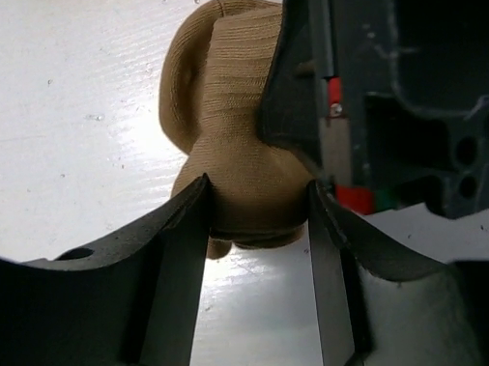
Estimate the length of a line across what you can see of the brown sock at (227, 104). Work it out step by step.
Actual span ≈ 9.7 cm
Edge pixels: (209, 2), (253, 247)
Span in pixels = √((253 - 209)² + (247 - 2)²) = 249 px
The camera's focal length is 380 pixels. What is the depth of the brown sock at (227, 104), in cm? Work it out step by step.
Depth = focal length × actual span / span in pixels = 380 × 9.7 / 249 = 14.8 cm
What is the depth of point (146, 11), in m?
0.18
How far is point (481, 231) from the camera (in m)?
0.15
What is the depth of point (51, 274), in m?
0.04
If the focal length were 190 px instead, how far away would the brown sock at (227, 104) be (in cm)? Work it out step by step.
Depth = focal length × actual span / span in pixels = 190 × 9.7 / 249 = 7.4 cm
